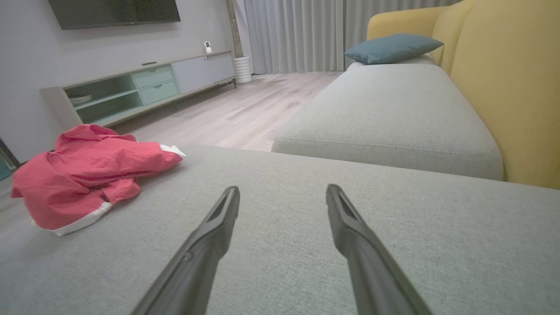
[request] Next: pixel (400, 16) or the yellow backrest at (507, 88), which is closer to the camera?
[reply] The yellow backrest at (507, 88).
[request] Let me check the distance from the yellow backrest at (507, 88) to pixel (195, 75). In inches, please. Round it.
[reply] Approximately 105 inches.
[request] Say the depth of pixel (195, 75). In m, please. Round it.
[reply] Approximately 2.47 metres.
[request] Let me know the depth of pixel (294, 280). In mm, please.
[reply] Approximately 203 millimetres.
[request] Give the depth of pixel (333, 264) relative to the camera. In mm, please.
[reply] Approximately 210 millimetres.
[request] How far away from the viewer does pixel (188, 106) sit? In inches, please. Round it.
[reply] Approximately 101 inches.
